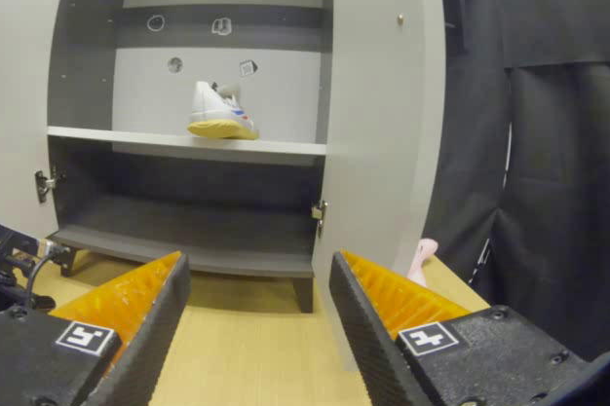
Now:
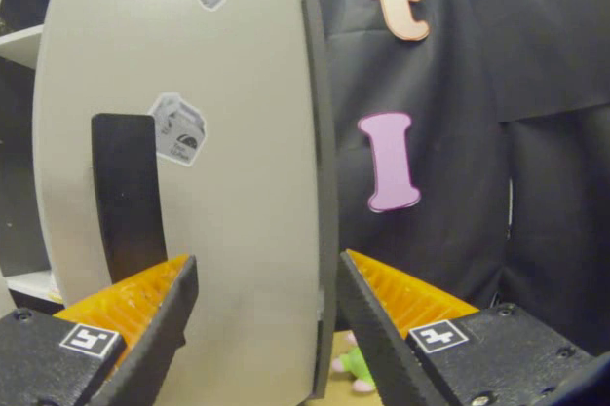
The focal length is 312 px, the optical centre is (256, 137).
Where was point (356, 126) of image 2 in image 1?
hidden
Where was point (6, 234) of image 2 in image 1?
[60, 84]
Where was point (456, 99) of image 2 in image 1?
[467, 41]
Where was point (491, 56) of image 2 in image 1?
[502, 12]
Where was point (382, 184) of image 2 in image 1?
hidden
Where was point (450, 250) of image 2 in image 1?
[451, 177]
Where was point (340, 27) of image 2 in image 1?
out of view
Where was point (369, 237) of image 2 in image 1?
hidden
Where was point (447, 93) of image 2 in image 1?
[459, 34]
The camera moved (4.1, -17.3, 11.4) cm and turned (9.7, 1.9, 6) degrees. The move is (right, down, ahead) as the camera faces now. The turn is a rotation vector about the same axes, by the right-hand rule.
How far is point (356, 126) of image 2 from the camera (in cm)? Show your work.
In image 1: hidden, so can't triangulate
Estimated depth ≈ 84.4 cm
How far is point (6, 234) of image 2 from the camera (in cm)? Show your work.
In image 1: (60, 84)
Lens distortion: too large to triangulate
Estimated depth ≈ 37.8 cm
